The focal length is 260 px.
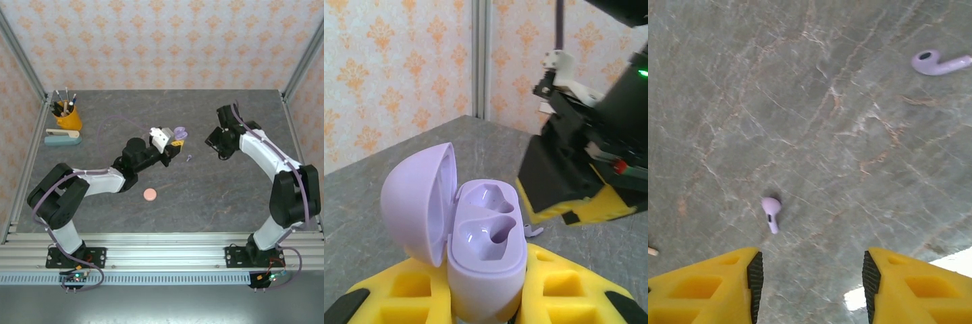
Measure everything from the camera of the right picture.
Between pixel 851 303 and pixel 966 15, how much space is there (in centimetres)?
21.7

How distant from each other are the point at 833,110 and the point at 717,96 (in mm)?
105

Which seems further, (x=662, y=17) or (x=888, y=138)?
(x=662, y=17)

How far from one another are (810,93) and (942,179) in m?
0.11

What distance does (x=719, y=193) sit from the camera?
24.6cm

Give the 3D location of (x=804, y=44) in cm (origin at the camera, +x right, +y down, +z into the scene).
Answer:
(-0.4, -8.3, 18.7)

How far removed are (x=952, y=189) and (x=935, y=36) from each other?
9.5 cm

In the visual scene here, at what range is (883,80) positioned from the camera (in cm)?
17.1

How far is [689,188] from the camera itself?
10.29 inches

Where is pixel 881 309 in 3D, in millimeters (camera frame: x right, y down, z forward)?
(20, 41, 72)

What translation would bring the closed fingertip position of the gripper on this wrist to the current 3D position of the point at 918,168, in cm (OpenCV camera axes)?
(7.1, -3.0, 8.0)

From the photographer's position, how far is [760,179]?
22.5 centimetres

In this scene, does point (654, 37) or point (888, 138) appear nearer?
point (888, 138)

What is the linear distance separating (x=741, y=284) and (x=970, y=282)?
0.192 ft

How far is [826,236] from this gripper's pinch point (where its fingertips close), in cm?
12.1

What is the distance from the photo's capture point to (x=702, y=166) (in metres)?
0.25

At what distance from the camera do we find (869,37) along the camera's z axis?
169 mm

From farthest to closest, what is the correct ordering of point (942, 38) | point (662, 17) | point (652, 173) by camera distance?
1. point (652, 173)
2. point (662, 17)
3. point (942, 38)

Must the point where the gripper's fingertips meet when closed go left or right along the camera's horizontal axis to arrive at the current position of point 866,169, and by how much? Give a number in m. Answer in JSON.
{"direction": "right", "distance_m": 0.039}

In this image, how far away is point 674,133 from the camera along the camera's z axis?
0.833 feet

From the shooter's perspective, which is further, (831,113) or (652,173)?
(652,173)

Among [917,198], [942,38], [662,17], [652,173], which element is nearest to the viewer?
[942,38]

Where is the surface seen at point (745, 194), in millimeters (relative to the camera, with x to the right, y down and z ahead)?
(-57, 28, 235)

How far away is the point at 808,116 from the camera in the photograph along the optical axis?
19.7 cm

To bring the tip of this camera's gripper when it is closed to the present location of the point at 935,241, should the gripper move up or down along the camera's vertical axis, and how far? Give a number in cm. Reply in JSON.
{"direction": "down", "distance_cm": 2.0}

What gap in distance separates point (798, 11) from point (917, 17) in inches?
3.16

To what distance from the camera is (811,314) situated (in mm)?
234
